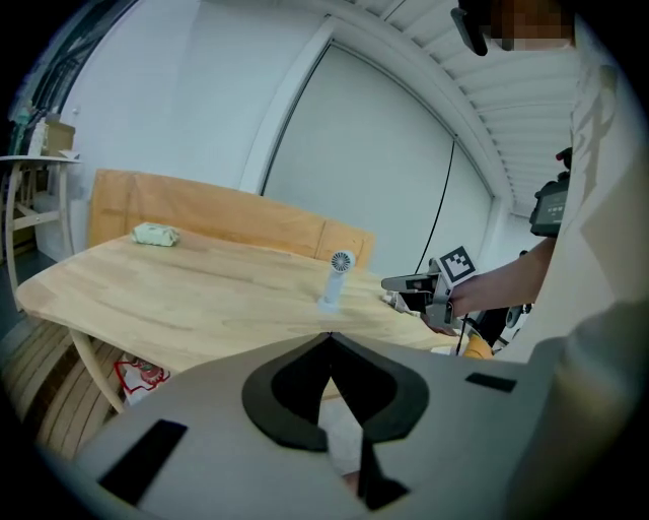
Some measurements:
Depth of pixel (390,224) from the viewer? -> 52.7 in.
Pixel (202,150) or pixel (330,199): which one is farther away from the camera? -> Pixel (330,199).
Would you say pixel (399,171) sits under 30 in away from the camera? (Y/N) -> N.
